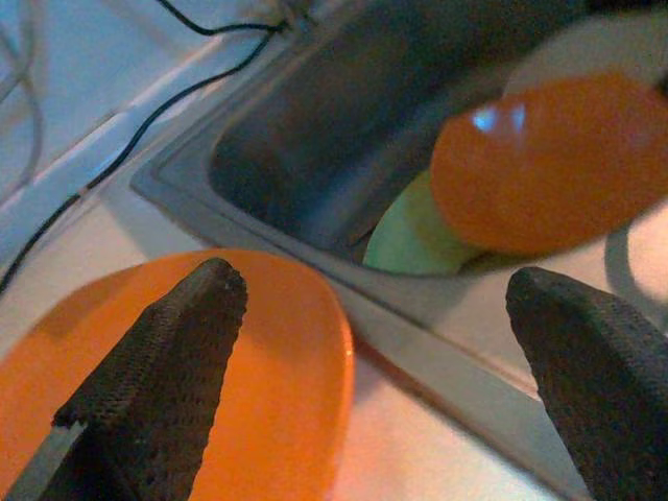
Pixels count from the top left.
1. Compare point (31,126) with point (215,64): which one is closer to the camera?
point (31,126)
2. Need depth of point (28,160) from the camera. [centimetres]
approximately 39.0cm
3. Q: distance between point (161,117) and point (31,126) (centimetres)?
approximately 11.5cm
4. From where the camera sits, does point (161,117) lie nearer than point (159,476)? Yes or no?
no
